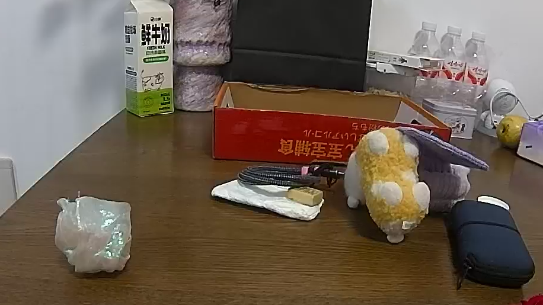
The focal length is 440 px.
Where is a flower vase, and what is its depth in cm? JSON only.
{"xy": [201, 13], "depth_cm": 76.3}
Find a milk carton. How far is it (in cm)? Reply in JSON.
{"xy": [149, 19], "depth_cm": 73.2}
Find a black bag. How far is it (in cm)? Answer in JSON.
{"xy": [303, 8], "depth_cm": 77.3}
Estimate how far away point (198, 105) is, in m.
0.854
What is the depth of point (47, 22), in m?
0.875
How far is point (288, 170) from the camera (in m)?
0.523
